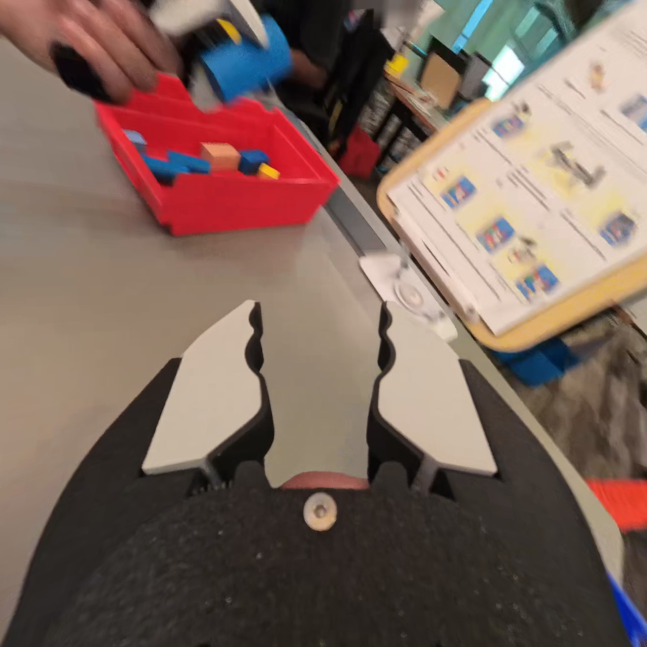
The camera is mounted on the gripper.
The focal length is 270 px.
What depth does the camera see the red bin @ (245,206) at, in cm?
Its depth is about 39.6 centimeters.
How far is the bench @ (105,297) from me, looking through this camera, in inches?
It's about 11.4 inches away.
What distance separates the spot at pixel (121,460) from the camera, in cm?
Somewhere near 6.1 centimeters.
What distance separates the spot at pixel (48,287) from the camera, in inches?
The camera is 10.6 inches from the spot at pixel (48,287).
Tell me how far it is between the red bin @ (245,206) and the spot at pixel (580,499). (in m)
That's roughly 0.759 meters.
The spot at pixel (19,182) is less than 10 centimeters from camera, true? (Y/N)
N
